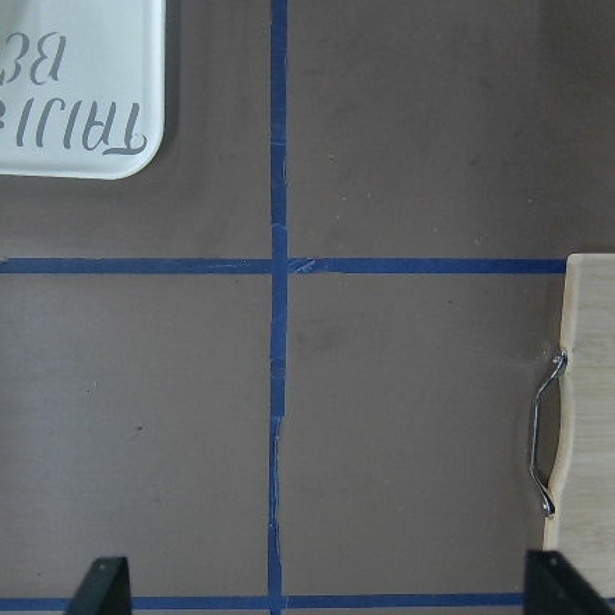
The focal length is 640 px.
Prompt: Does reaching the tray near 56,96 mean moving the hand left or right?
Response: Horizontally, the tray near 56,96 is offset from the gripper to the left.

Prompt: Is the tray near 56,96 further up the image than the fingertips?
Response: Yes.

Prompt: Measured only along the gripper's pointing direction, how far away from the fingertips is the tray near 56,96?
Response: Only counting the approach direction, the tray near 56,96 is forward of the fingertip plane by 25.6 cm.

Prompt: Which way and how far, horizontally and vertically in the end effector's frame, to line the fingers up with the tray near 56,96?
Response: The alignment correction needed for the tray near 56,96 in the gripper frame is 14.8 cm left and 18.2 cm up.

